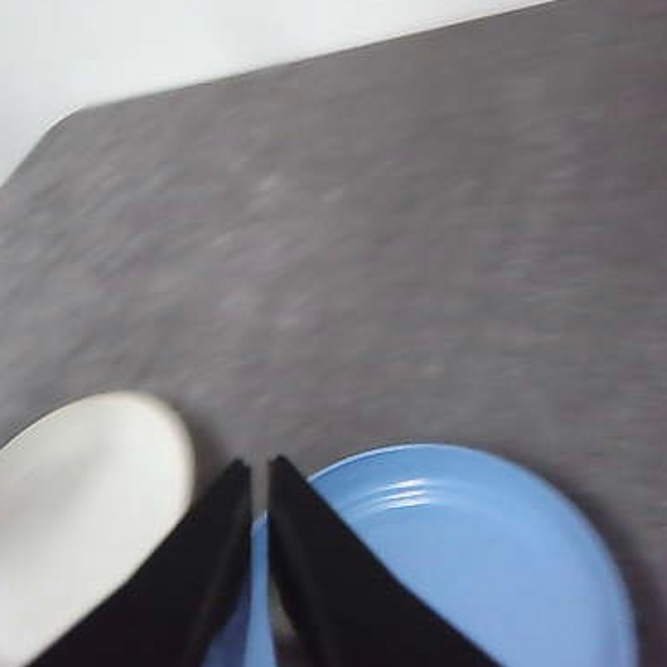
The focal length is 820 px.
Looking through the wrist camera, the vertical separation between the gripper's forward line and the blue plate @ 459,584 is 20.0 cm down.
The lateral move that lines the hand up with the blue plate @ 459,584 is 9.6 cm right.
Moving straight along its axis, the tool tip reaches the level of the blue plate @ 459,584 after 20.8 cm.
